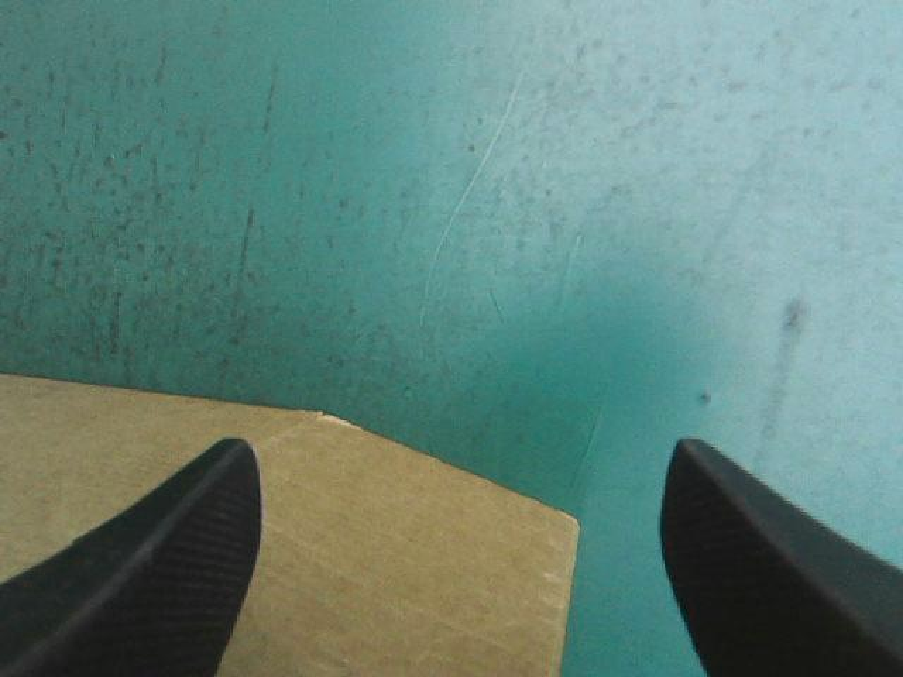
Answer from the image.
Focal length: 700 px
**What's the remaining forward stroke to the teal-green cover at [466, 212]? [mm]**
Moving straight along its axis, the tool tip reaches the level of the teal-green cover at [466, 212] after 138 millimetres.

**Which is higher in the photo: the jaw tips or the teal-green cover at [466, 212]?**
The teal-green cover at [466, 212] is higher in the photo.

